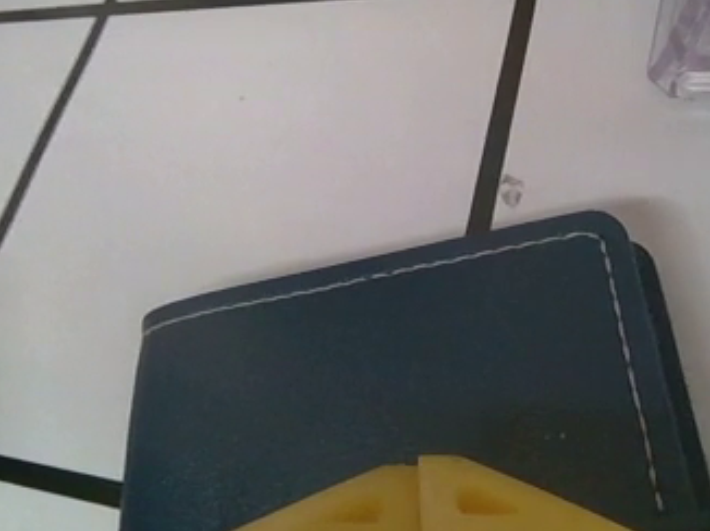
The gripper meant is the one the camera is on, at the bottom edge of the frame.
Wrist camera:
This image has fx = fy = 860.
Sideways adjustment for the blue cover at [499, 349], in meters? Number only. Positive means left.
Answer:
-0.010
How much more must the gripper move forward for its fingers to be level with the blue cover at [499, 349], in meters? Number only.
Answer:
0.020
